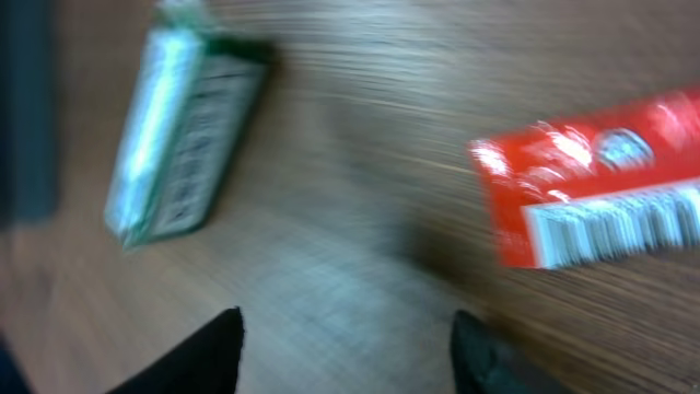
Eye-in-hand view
For the jaws to point directly at the green packet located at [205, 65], the camera frame direction is up.
Counting only the direction the gripper points, the green packet is ahead of the jaw tips by 5.7 cm.
From the hand's current position, the green packet is to the left.
